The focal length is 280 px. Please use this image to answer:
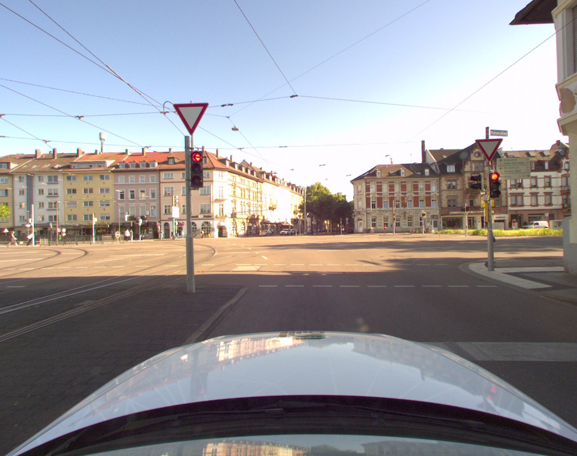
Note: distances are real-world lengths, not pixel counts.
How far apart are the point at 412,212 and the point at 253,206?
3817cm

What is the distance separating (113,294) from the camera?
6.36 meters

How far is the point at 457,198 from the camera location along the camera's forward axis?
56.0m

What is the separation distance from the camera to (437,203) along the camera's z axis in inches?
2214

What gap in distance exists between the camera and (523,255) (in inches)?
498

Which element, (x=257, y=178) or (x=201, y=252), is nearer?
(x=201, y=252)

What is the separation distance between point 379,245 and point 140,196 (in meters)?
55.6

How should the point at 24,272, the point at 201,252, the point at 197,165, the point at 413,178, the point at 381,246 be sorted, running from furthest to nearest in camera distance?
the point at 413,178 → the point at 381,246 → the point at 201,252 → the point at 24,272 → the point at 197,165

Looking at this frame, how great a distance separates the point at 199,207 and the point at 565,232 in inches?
2274

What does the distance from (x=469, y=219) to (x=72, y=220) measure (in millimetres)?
82491

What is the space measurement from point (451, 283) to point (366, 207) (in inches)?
2027

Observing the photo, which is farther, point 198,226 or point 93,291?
point 198,226

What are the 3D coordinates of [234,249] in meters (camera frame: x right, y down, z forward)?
(-3.70, 1.42, 19.27)

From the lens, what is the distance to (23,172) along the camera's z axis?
59692mm

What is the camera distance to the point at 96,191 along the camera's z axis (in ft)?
197

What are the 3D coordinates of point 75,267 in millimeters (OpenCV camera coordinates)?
(-8512, 1550, 11480)

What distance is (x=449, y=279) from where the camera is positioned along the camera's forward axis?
7.60 m

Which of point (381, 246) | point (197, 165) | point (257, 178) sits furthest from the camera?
point (257, 178)

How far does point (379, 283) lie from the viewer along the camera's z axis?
7.25m

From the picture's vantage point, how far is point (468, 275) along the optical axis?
8.20 metres

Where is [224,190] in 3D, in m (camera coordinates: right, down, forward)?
(-13.51, -7.87, 59.60)

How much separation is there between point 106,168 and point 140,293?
65015 millimetres

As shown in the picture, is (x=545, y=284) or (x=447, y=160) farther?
(x=447, y=160)
